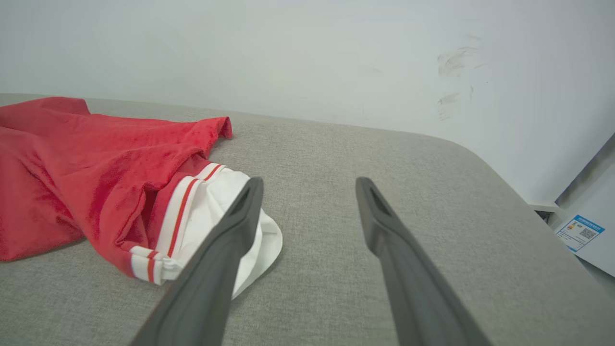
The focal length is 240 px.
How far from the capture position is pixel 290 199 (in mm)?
251

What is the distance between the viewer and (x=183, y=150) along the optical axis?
247 mm

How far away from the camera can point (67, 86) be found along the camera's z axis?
0.636m

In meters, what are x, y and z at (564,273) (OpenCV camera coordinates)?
(0.257, 0.103, 0.219)

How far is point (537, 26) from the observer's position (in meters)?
0.488

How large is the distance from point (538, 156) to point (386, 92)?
513 mm

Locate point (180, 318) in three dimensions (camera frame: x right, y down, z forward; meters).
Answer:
(-0.030, 0.035, 0.054)

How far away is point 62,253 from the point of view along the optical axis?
0.580 ft

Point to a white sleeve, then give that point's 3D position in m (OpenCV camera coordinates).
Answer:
[209,206], at (-0.087, 0.032, 0.208)

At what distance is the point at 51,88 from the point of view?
0.640 metres

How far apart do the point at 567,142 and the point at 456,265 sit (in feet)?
2.482

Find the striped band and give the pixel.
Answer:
(180, 211)

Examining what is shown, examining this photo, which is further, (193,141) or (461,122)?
(461,122)

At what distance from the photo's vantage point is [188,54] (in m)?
0.568

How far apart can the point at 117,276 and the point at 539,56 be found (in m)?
0.844

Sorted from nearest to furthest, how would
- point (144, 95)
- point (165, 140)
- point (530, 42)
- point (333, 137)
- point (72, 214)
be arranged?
point (72, 214) → point (165, 140) → point (333, 137) → point (530, 42) → point (144, 95)

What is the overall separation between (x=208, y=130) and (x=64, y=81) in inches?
26.54

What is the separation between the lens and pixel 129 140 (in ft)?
0.923

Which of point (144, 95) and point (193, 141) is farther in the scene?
point (144, 95)
